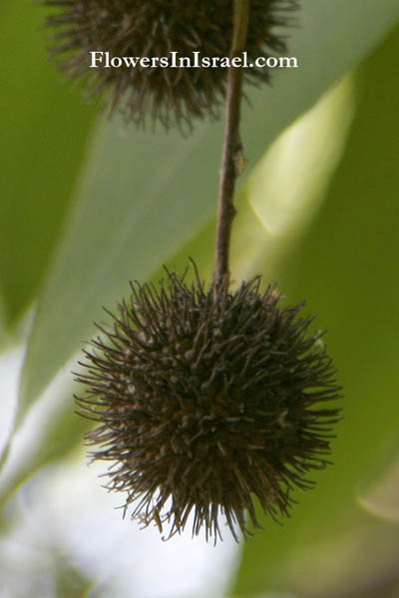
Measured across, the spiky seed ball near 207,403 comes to 2.6 centimeters.
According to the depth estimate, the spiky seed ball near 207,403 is 13.3 centimeters from the camera.
